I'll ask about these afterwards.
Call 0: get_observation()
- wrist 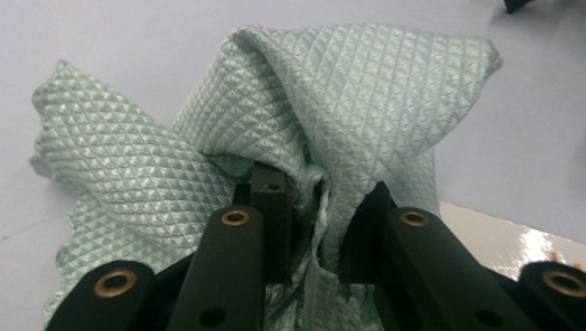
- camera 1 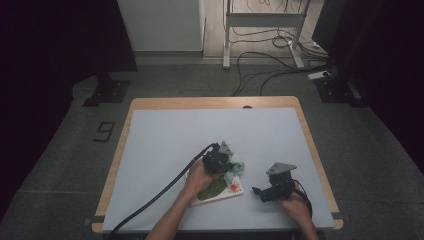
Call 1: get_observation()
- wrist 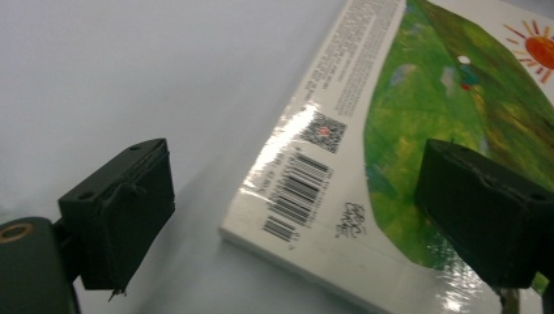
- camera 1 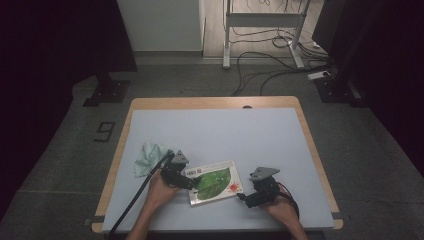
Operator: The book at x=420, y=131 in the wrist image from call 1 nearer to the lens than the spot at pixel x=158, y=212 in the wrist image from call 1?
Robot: no
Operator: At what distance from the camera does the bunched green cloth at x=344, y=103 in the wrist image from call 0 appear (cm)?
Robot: 7.7 centimetres
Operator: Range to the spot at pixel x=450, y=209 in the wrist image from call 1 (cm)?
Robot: 7.7 centimetres
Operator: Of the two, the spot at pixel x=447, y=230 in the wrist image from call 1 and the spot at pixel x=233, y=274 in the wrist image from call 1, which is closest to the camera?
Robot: the spot at pixel x=447, y=230 in the wrist image from call 1
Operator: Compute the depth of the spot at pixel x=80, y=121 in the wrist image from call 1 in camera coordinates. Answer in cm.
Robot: 11.9 centimetres
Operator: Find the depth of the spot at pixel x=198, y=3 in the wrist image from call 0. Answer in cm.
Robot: 16.8 centimetres
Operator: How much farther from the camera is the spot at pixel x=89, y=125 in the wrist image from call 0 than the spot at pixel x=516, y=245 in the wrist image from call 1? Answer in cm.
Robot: 3.7 centimetres
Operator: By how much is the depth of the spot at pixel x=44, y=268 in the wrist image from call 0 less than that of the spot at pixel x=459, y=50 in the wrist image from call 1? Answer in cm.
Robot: 2.6 centimetres
